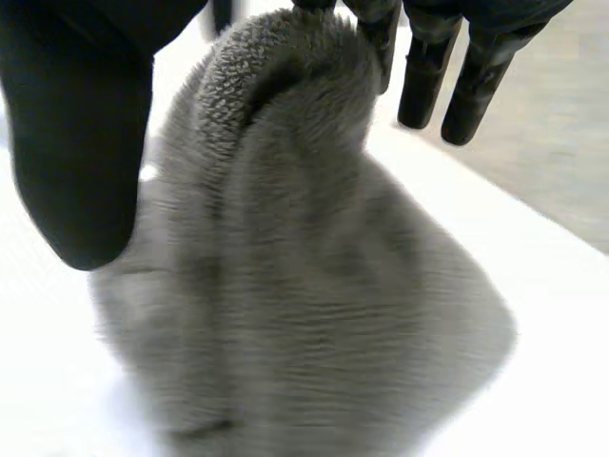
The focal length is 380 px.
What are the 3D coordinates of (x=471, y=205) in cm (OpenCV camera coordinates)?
(25.4, -3.0, 55.8)

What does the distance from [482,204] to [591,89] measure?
0.242 metres

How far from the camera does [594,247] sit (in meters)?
0.563

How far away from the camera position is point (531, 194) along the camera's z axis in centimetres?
64.3

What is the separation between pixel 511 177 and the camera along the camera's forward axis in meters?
0.674

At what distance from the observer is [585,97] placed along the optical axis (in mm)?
578

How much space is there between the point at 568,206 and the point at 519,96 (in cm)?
21.5

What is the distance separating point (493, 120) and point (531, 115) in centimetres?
6.9

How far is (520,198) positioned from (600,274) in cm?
21.4

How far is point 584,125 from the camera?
0.578 metres

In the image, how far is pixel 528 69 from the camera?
651 millimetres

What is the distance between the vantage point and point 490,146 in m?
0.709

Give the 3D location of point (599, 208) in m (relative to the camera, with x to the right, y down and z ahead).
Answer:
(0.450, -0.025, 0.561)

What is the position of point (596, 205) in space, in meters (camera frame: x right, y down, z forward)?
(0.448, -0.031, 0.564)

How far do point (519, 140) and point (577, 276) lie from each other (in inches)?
12.15

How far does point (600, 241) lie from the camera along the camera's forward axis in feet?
1.834

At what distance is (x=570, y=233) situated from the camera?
58.7 centimetres
